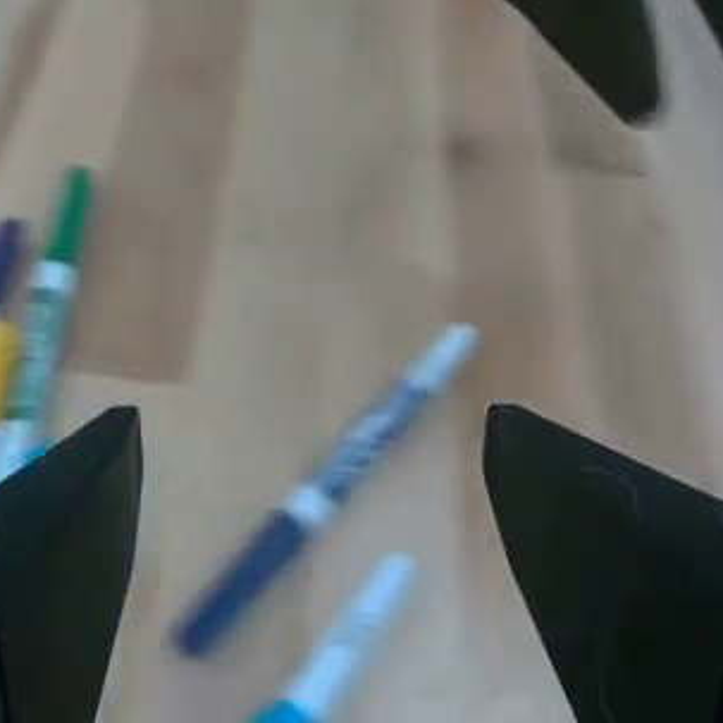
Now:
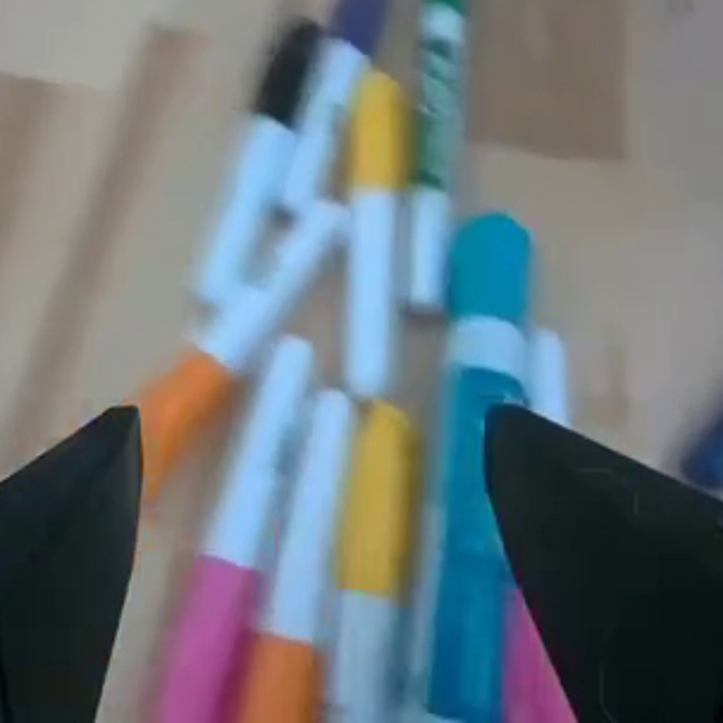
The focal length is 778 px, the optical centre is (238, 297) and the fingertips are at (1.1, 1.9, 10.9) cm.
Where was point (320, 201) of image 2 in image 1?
out of view
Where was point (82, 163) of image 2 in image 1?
out of view
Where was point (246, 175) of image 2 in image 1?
out of view
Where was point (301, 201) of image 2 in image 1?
out of view
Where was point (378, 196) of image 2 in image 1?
out of view
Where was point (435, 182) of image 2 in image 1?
[23, 413]
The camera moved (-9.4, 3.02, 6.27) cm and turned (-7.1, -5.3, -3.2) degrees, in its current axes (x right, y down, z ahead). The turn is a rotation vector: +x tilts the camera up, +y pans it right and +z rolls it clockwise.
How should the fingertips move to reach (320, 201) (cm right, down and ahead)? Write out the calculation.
Same point in image 1: out of view, so can't triangulate
Depth ~ 18.8 cm
Right of the camera = (x - centre x) * depth / focal length = (320 - 238) * 18.8 / 778 = 2.0 cm
Down from the camera = (y - centre y) * depth / focal length = (201 - 297) * 18.8 / 778 = -2.3 cm
From the fingertips = (right, down, depth) - fingertips = (2.0, -2.3, 18.8) - (1.1, 1.9, 10.9) = (0.9, -4.2, 7.9) cm
Between the fingers? no
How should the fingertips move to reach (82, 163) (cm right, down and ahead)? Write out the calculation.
Same point in image 1: out of view, so can't triangulate
Depth ~ 20.4 cm
Right of the camera = (x - centre x) * depth / focal length = (82 - 238) * 20.4 / 778 = -4.1 cm
Down from the camera = (y - centre y) * depth / focal length = (163 - 297) * 20.4 / 778 = -3.5 cm
From the fingertips = (right, down, depth) - fingertips = (-4.1, -3.5, 20.4) - (1.1, 1.9, 10.9) = (-5.2, -5.4, 9.5) cm
Between the fingers? no
